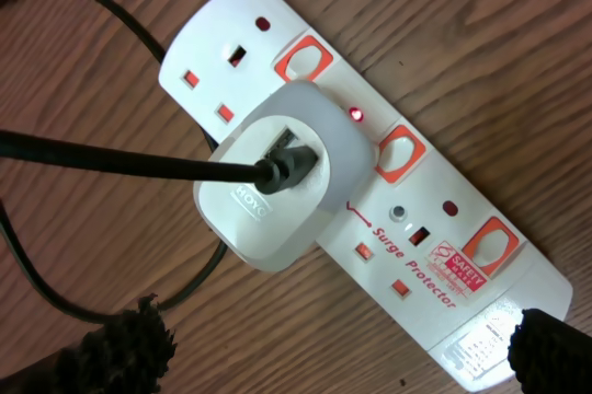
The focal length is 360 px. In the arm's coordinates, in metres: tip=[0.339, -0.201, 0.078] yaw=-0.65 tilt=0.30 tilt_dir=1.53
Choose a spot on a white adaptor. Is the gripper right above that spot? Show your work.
White adaptor: at (254, 230)
Going straight down, the gripper lands at: (372, 252)
Offset right in the picture ≈ -0.039 m
Offset up in the picture ≈ 0.017 m
Picture right, in the arm's axes = (cos(yaw), sin(yaw)) = (cos(-0.65), sin(-0.65)) = (0.796, -0.605)
Picture up, in the arm's axes = (-sin(yaw), cos(yaw)) = (0.605, 0.796)
Move = offset right × picture right + offset up × picture up = -0.039 × (0.796, -0.605) + 0.017 × (0.605, 0.796) = (-0.021, 0.037) m
Goal = tip + move = (0.339, -0.201) + (-0.021, 0.037) = (0.318, -0.164) m
Distance to move = √((-0.021)² + 0.037²) = 0.043 m
Lined up (within 0.02 m)? 0.043 ≥ 0.02, so no
